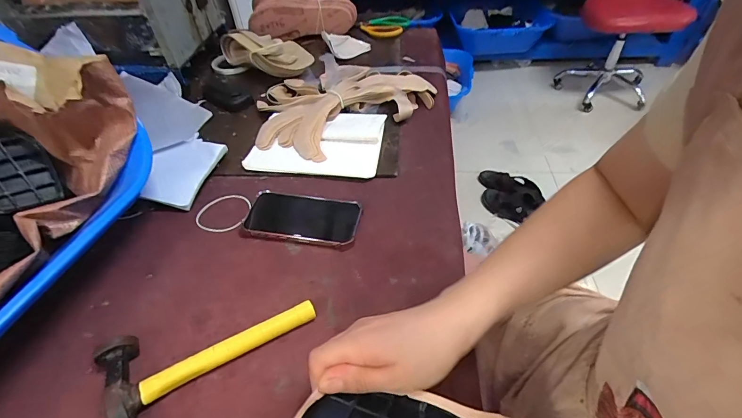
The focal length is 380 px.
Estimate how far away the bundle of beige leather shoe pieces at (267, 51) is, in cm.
77.6
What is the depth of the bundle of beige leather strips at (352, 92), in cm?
68.1
